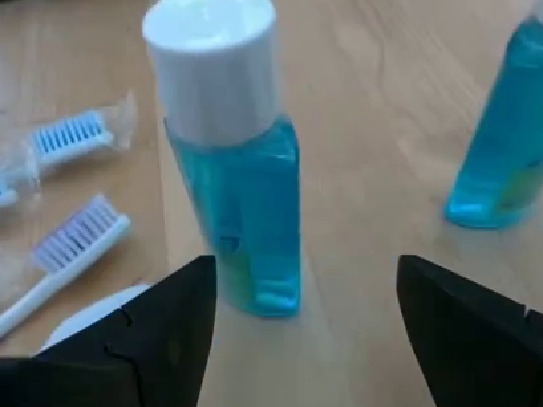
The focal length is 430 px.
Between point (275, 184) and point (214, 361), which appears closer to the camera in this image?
point (275, 184)

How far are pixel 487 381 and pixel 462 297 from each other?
0.58 inches

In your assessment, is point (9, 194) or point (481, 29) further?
point (481, 29)

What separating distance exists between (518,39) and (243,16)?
69 millimetres

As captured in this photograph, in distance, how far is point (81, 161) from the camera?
0.184 m

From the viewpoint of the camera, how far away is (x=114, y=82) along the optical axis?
0.220 meters

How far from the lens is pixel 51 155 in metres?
0.169

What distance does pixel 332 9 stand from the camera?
0.249 metres

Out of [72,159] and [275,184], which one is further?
[72,159]

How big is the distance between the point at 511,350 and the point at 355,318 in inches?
2.73

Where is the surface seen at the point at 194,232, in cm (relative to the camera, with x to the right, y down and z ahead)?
(-2.8, 1.1, 15.7)

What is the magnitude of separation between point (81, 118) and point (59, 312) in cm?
7.7

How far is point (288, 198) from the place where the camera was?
0.093 meters

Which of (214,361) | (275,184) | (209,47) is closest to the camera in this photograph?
(209,47)

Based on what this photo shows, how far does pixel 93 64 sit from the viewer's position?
0.233 meters

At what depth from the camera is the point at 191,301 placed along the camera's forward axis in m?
0.080

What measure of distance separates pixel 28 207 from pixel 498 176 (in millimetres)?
169

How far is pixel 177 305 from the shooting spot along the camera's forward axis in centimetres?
7.5

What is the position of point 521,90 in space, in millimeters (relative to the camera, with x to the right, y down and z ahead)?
(59, -27, 101)

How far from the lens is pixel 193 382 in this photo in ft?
0.277

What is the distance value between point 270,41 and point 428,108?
0.139 metres

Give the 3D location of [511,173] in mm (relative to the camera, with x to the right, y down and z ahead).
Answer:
(66, -8, 117)

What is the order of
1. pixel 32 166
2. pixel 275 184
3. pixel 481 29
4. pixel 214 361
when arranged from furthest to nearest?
pixel 481 29 > pixel 32 166 > pixel 214 361 > pixel 275 184
